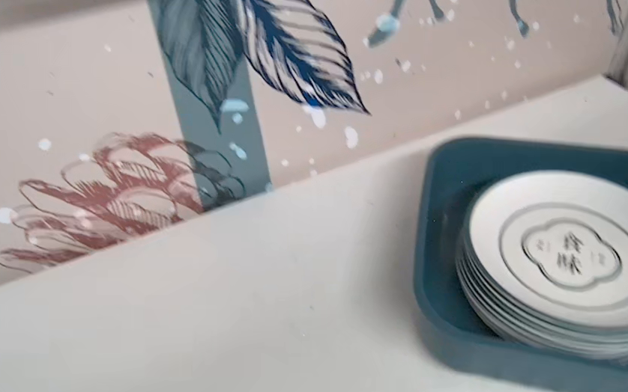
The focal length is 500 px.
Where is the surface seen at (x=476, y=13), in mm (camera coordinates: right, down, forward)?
(197, -206, 624)

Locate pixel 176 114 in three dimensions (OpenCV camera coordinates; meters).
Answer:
(-0.143, -0.078, 0.529)

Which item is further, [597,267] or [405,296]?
[405,296]

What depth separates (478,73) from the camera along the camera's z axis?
0.678 m

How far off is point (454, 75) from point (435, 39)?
6.2 cm

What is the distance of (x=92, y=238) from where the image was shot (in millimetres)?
555

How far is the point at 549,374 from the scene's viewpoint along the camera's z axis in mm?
375

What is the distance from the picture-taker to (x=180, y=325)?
1.548ft

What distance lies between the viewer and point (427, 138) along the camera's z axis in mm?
664

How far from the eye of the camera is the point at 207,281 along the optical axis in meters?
0.508

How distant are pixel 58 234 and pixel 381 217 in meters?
0.350

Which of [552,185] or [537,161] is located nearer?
[552,185]

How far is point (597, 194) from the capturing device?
0.486 m

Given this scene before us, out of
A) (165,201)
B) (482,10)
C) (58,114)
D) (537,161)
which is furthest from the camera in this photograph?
(482,10)

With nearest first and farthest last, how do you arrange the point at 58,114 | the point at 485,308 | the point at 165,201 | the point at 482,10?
1. the point at 485,308
2. the point at 58,114
3. the point at 165,201
4. the point at 482,10

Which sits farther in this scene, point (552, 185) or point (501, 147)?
point (501, 147)

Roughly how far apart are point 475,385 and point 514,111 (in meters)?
0.405

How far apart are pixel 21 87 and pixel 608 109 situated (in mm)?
702

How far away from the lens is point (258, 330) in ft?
1.523

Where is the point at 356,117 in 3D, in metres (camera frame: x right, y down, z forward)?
(0.052, -0.089, 0.629)

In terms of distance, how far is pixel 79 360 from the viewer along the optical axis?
17.65 inches

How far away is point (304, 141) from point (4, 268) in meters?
0.353

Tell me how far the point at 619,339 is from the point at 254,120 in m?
0.397
